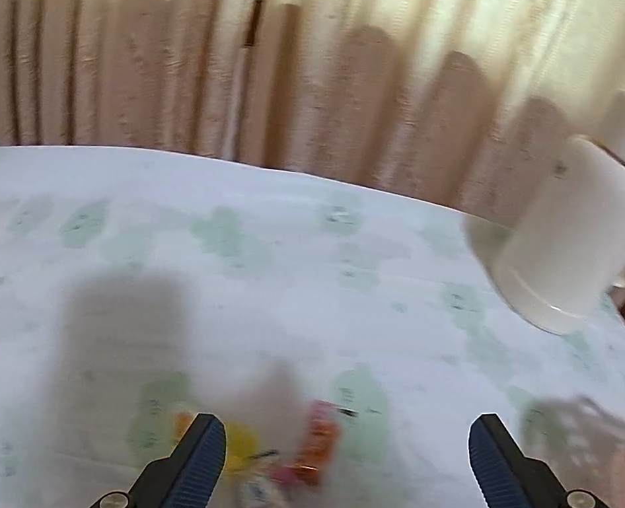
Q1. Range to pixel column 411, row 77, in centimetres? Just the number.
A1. 73.7

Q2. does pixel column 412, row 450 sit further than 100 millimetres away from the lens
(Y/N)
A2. Y

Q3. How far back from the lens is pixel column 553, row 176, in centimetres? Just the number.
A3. 32.8

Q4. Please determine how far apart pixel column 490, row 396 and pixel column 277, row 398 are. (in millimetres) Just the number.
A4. 164

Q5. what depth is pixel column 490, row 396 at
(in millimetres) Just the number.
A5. 276

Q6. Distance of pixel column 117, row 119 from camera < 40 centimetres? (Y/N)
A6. N

